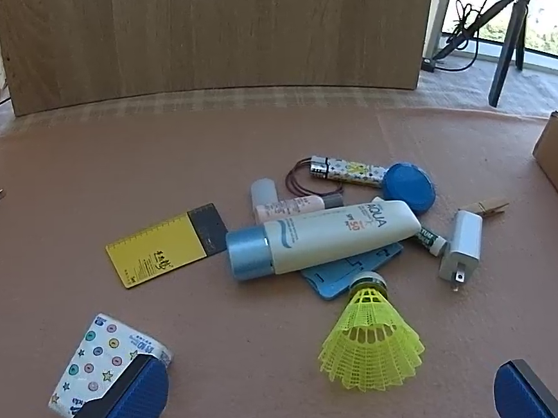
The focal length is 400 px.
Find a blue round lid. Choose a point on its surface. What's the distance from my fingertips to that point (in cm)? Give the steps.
Where the fingertips would meet: pixel (331, 345), depth ≈ 13.1 cm
Blue round lid: pixel (406, 182), depth ≈ 33.9 cm
Forward = object depth − fingertip depth = 33.9 − 13.1 = 20.8 cm
Right of the fingertips ≈ 6.5 cm
Down from the fingertips ≈ -8.7 cm
Total distance = √(forward² + right² + down²) = √(20.8² + 6.5² + (-8.7)²) = 23.5 cm
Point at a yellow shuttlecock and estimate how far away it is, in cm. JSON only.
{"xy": [370, 350], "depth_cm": 21.8}
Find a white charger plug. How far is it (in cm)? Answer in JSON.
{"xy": [460, 260], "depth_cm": 28.2}
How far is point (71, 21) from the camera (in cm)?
33.7
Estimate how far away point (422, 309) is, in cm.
28.3
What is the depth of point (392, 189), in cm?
33.2
